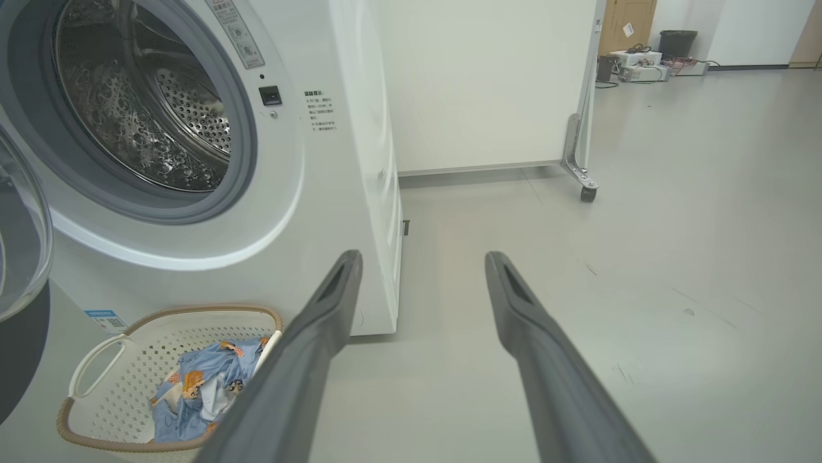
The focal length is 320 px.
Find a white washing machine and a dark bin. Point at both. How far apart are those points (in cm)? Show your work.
White washing machine: pixel (195, 119), depth ≈ 64.2 cm
Dark bin: pixel (677, 39), depth ≈ 229.4 cm
Difference in the image plane ≈ 273.2 cm
Depth difference = 229.4 - 64.2 = 165.2 cm
Distance = √(difference in the image plane² + depth difference²) = √(273.2² + 165.2²) = 319.3 cm
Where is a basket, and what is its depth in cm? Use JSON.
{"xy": [104, 418], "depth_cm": 42.8}
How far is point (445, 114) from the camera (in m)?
0.937
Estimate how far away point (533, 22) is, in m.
0.798
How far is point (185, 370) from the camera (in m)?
0.471
